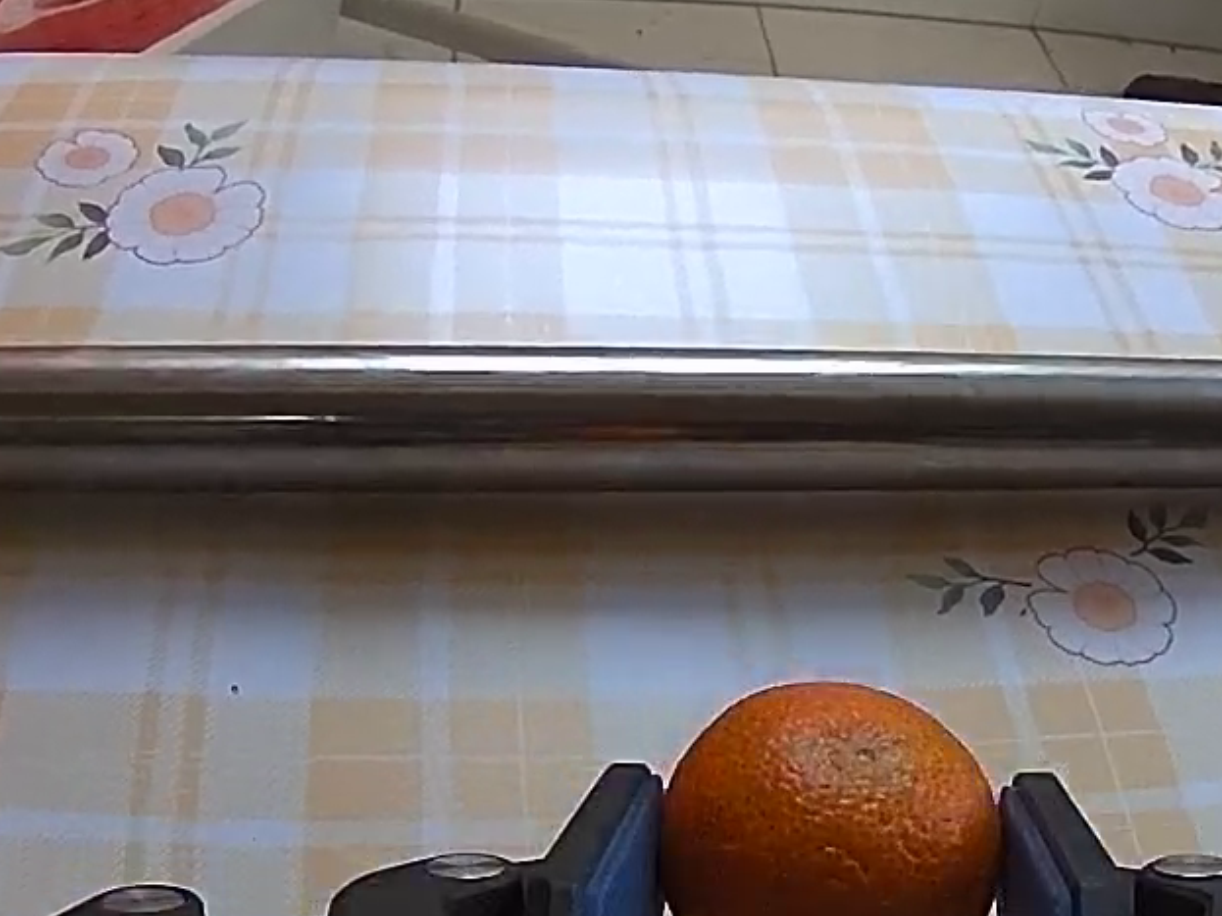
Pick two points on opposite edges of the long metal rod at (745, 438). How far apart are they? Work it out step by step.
Real size ≈ 2.6 cm
Edge pixels: (745, 352), (745, 489)
Apparent size = 489 − 352 = 137 px
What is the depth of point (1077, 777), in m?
0.257
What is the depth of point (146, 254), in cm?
31.2
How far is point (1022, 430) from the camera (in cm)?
28.9
